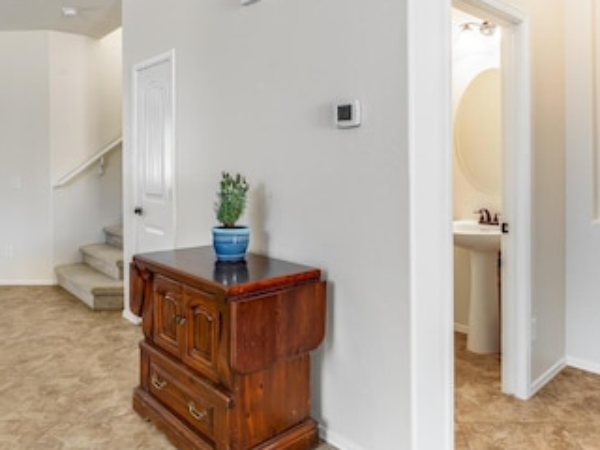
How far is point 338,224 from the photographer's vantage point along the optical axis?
2.13m

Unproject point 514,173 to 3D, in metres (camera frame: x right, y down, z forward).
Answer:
(1.11, -0.27, 2.50)

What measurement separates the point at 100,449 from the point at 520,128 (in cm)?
244

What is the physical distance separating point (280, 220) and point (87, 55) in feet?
13.2

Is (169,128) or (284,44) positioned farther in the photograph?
(169,128)

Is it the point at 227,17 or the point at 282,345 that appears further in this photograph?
the point at 227,17

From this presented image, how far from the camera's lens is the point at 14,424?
101 inches

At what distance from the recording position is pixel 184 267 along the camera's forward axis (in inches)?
87.4

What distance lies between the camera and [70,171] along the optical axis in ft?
17.5

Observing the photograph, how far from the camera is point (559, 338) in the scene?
2.95m

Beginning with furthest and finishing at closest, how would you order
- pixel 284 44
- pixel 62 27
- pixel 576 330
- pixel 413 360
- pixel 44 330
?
1. pixel 62 27
2. pixel 44 330
3. pixel 576 330
4. pixel 284 44
5. pixel 413 360

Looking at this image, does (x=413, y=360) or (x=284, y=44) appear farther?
(x=284, y=44)

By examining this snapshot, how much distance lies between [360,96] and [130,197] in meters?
2.49

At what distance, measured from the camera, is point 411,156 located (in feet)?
5.90

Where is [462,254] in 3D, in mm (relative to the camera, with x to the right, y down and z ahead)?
(1162, 193, 3558)

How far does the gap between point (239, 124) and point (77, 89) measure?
11.2 feet

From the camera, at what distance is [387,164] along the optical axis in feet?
6.18

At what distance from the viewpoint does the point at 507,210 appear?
8.39 feet

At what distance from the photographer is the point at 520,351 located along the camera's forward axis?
8.59ft

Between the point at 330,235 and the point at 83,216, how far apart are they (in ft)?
13.5

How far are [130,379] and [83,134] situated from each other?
3250mm

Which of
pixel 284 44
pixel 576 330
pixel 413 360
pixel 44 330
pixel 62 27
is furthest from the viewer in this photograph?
pixel 62 27

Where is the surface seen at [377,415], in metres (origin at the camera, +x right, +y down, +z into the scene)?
(0.31, 0.74, 2.07)
